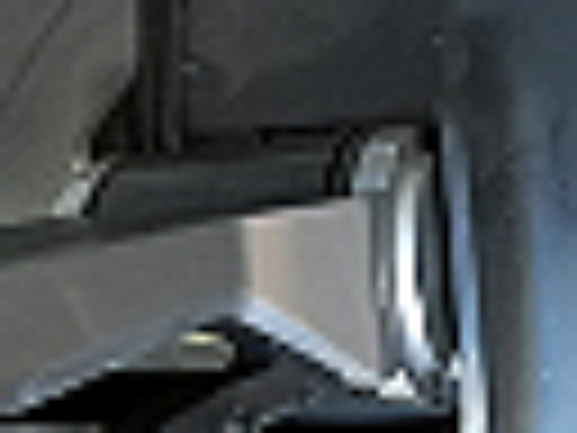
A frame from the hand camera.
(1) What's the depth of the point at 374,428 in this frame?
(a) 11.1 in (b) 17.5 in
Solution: (b)
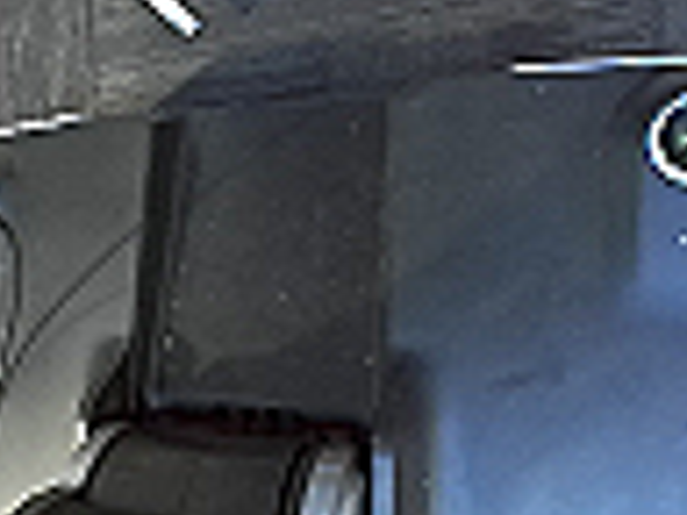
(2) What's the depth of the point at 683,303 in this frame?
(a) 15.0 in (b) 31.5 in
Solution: (a)
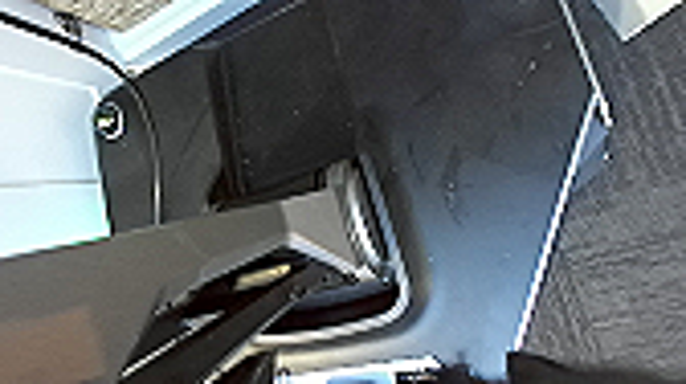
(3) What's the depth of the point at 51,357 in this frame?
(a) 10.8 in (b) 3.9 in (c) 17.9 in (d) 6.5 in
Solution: (b)
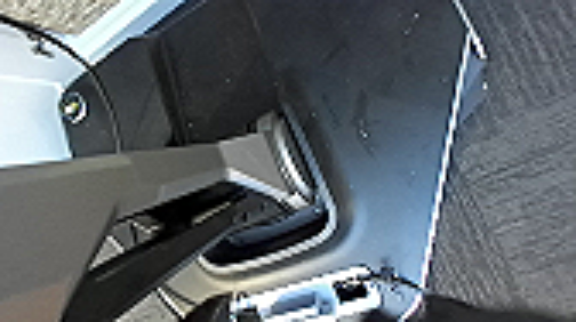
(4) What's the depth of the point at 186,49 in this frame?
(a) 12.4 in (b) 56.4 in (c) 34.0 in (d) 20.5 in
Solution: (d)
